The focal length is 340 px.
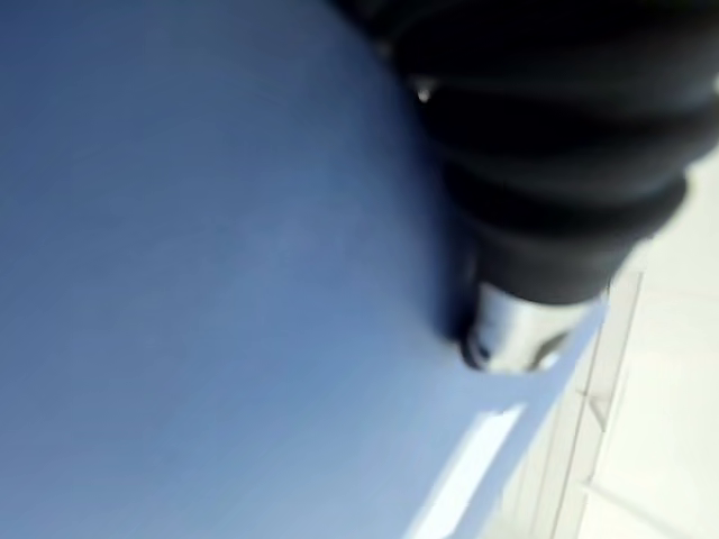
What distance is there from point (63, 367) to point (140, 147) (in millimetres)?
62

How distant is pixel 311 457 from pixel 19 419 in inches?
2.56

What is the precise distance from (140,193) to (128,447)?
0.057 meters

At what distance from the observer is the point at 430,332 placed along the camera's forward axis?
71 mm

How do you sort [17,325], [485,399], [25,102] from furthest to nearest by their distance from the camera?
[485,399], [17,325], [25,102]

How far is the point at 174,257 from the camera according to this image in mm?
71

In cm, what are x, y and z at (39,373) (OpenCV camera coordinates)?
(-6.8, 2.0, 7.0)

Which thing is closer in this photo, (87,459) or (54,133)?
(54,133)

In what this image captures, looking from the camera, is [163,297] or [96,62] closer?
[96,62]

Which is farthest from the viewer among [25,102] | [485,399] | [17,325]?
[485,399]

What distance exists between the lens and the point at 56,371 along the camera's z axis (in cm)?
7.0

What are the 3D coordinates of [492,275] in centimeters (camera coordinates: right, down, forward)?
(2.3, 0.0, 6.3)

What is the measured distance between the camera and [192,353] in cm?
7.5

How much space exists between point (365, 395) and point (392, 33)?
0.278 feet

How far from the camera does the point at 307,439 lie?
8.3 centimetres

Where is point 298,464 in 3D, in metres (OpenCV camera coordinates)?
(-0.019, 0.051, 0.092)

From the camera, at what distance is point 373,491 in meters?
0.093

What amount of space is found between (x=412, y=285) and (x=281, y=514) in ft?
0.212

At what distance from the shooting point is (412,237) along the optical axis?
62 millimetres

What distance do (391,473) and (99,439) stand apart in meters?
0.071

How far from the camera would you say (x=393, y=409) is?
0.114 meters

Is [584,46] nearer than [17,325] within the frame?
Yes

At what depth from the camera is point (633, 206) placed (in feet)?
0.146
